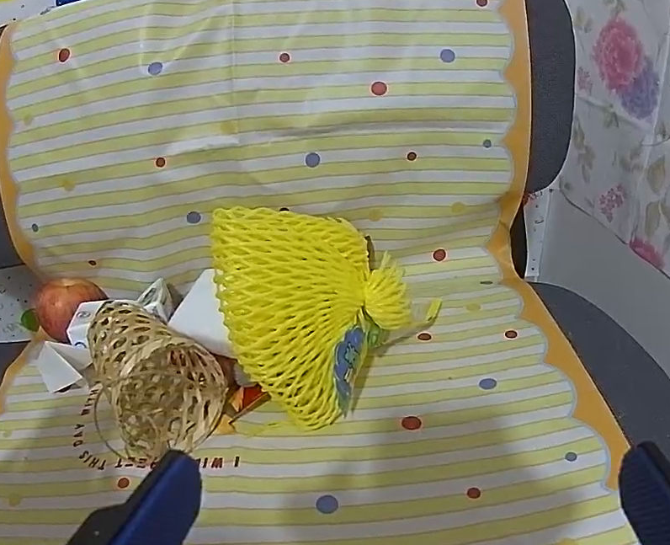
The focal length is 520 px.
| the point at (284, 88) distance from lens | 48.8 cm |
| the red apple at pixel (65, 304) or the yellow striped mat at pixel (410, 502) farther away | the red apple |
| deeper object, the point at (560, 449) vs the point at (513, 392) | the point at (513, 392) |
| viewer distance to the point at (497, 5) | 47.4 cm |
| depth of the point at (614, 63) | 63.8 cm |
